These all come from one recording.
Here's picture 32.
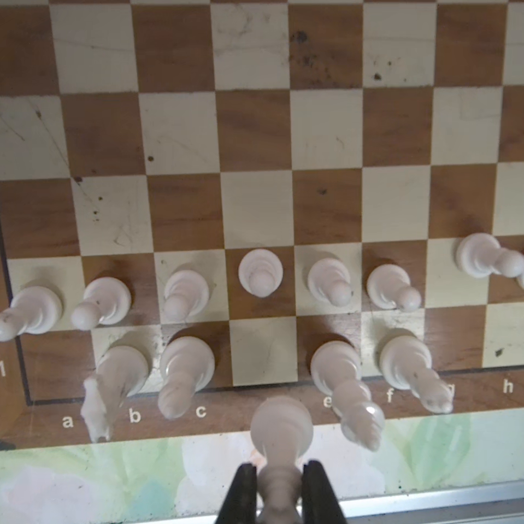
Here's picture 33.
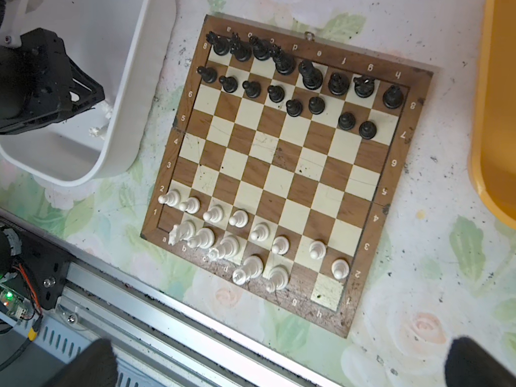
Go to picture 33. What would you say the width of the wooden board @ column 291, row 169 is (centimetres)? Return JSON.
{"result_cm": 23.9}
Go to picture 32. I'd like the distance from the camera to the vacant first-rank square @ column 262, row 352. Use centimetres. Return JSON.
{"result_cm": 14.2}
